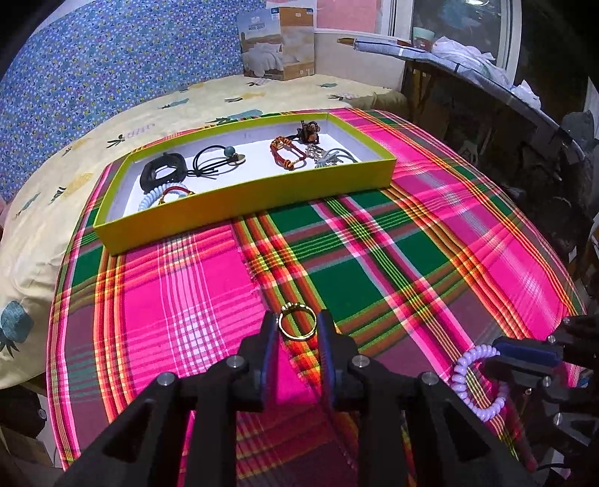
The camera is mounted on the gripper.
<question>what depth is point [189, 174] at
Answer in metres.</question>
<answer>About 0.222 metres</answer>
<question>Which one is more distant from the lens: point [218, 103] or point [439, 242]?</question>
<answer>Point [218, 103]</answer>
<question>What is the true 3D distance from point [425, 209] to point [439, 242]? Answer in metres.</question>
<answer>About 0.043 metres</answer>
<question>whats closer to the camera point [282, 183] or point [379, 191]</question>
<answer>Point [282, 183]</answer>
<question>What's the 3D distance point [189, 174] to point [282, 183]? Answer in metres.</question>
<answer>About 0.123 metres</answer>
<question>What is the distance between point [218, 103] and point [379, 191], measured point to point? Answer in metres.</question>
<answer>About 0.840 metres</answer>
